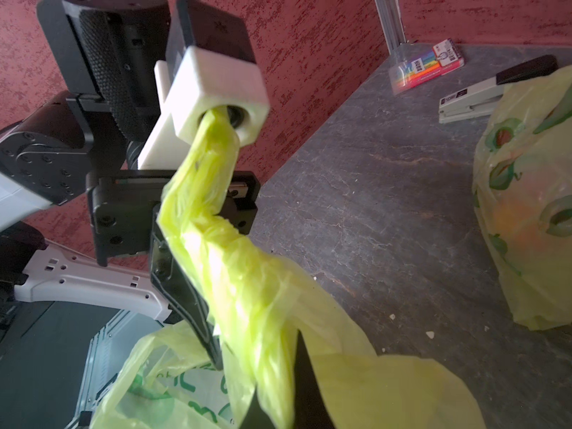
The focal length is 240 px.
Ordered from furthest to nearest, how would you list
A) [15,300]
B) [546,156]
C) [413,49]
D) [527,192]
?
[413,49] → [15,300] → [527,192] → [546,156]

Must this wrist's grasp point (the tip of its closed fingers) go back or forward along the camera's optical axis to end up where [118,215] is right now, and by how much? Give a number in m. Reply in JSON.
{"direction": "forward", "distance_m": 0.024}

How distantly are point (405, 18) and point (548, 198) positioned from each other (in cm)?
63.1

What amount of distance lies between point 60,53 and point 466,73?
635 mm

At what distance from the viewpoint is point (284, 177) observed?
2.176ft

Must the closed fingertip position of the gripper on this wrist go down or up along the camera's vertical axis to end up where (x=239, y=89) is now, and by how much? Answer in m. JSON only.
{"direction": "up", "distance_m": 0.094}

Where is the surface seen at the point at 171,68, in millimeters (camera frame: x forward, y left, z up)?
(95, 46, 55)

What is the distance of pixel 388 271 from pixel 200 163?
367mm

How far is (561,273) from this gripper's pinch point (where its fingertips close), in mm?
279

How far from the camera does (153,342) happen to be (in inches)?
6.95

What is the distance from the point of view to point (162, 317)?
15.08 inches

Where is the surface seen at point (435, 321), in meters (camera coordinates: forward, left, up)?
(0.323, -0.196, -0.131)

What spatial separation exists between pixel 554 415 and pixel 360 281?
0.734 ft

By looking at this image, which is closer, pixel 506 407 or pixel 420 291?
pixel 506 407

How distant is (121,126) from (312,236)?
1.282ft

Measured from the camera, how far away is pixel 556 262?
222 millimetres

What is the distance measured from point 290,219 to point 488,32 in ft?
1.81

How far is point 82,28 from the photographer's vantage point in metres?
0.14

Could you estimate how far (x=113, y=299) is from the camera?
352mm

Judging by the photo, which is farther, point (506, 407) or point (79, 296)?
point (79, 296)

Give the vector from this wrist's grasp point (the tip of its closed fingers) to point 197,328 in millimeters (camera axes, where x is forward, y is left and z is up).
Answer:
(37, 47, -10)

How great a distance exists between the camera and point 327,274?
0.44 metres

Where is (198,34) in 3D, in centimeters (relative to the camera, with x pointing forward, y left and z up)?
(8.2, 3.1, 5.8)

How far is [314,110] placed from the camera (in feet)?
2.32

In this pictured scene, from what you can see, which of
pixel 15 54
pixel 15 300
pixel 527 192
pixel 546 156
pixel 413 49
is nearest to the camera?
pixel 546 156

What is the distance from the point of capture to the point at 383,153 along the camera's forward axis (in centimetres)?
50.9
